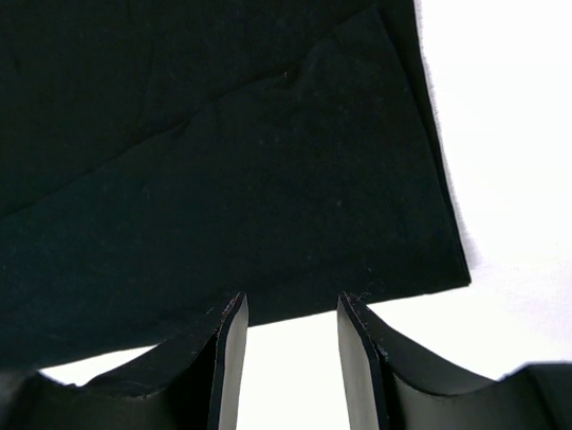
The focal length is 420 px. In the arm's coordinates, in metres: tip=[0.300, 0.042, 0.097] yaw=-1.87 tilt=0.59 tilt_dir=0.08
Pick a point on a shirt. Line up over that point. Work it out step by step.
Shirt: at (167, 149)
Where the gripper would land: (332, 229)
Offset right in the image ≈ -0.099 m
Offset up in the image ≈ 0.043 m
Image right, in the arm's axes = (cos(yaw), sin(yaw)) = (cos(-1.87), sin(-1.87)) = (-0.295, -0.956)
Image up, in the arm's axes = (-sin(yaw), cos(yaw)) = (0.956, -0.295)
Move = offset right · image right + offset up · image up = -0.099 · (-0.295, -0.956) + 0.043 · (0.956, -0.295) = (0.070, 0.082) m
Target = tip + move = (0.300, 0.042) + (0.070, 0.082) = (0.370, 0.124) m
Length of the move = √(0.070² + 0.082²) = 0.108 m
Already lined up (within 0.02 m)? 0.108 ≥ 0.02, so no
